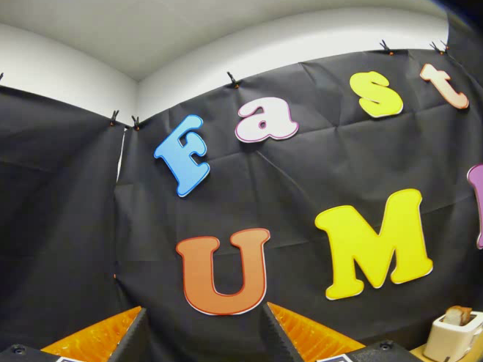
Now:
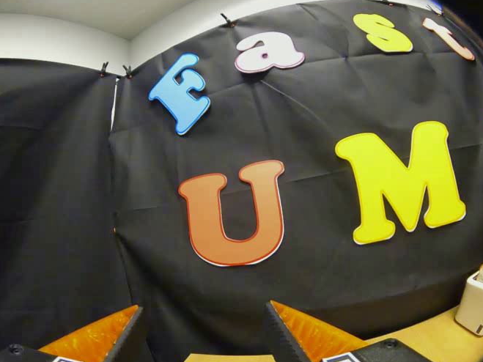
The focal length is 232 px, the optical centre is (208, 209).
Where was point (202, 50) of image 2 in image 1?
[206, 112]
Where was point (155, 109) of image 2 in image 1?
[159, 168]
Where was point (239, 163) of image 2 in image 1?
[231, 229]
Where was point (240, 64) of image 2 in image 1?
[240, 133]
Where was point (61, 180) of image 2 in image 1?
[68, 225]
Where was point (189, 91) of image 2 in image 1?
[191, 155]
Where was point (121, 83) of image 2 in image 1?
[128, 134]
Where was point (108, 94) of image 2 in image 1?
[116, 145]
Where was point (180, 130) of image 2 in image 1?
[181, 193]
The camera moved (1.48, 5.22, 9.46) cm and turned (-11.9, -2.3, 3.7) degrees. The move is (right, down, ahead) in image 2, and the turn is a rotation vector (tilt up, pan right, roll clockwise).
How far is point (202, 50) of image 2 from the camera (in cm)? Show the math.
Same point in image 1: (206, 112)
Lens distortion: too large to triangulate
Depth ≈ 67.2 cm
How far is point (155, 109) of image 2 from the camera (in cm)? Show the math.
Same point in image 1: (159, 168)
Lens distortion: too large to triangulate
Depth ≈ 75.5 cm
